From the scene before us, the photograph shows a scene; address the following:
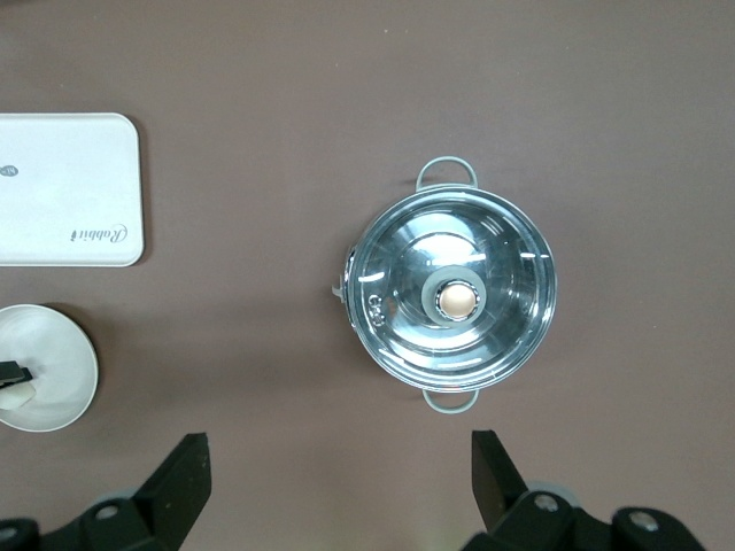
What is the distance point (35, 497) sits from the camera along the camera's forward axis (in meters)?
0.719

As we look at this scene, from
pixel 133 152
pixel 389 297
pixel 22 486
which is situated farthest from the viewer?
pixel 22 486

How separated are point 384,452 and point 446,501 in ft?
0.408

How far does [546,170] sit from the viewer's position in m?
0.618

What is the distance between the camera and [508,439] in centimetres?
66.9

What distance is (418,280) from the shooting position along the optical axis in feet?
1.945

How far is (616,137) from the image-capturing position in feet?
1.996

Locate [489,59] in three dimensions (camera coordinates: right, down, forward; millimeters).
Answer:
(163, -299, 604)

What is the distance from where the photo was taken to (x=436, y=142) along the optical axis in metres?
0.621

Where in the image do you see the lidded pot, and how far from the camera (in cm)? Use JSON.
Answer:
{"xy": [456, 299], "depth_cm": 46.6}

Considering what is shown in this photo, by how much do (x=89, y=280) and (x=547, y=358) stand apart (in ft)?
2.286

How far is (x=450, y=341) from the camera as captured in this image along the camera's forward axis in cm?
58.3

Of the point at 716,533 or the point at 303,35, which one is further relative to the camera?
the point at 716,533

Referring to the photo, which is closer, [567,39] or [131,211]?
[567,39]

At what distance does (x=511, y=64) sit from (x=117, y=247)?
622 mm

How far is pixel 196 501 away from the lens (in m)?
0.137

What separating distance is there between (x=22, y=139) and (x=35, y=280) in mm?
209

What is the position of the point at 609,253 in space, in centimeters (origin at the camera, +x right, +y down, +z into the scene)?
(34.0, -3.4, 62.8)
